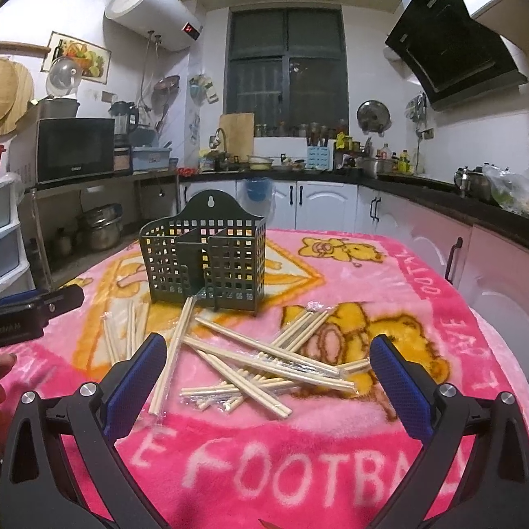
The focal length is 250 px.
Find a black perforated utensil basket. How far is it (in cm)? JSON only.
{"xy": [188, 259], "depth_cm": 33.3}
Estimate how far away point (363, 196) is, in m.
1.40
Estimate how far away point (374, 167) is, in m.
1.48
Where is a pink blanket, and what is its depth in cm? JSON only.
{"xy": [328, 465], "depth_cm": 13.8}
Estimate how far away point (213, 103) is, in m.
1.92
